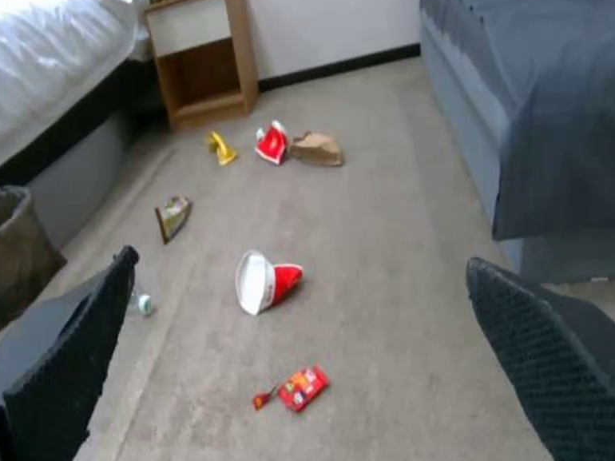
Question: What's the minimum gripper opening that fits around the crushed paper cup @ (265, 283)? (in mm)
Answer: 115

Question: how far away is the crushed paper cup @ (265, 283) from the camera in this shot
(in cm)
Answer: 78.1

